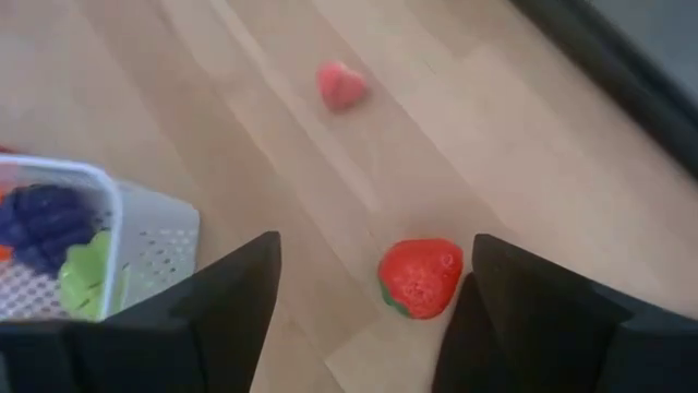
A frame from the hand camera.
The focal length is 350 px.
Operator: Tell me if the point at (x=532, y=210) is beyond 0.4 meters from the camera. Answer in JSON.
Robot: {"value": false}
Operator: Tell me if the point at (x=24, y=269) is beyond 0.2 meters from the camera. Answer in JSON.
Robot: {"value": true}
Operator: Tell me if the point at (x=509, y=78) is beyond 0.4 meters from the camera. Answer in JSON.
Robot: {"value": false}
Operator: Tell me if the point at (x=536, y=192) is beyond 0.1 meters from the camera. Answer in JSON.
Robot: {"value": true}
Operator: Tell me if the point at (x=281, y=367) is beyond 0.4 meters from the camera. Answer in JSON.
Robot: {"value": false}
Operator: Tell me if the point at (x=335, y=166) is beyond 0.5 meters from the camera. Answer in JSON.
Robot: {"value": false}
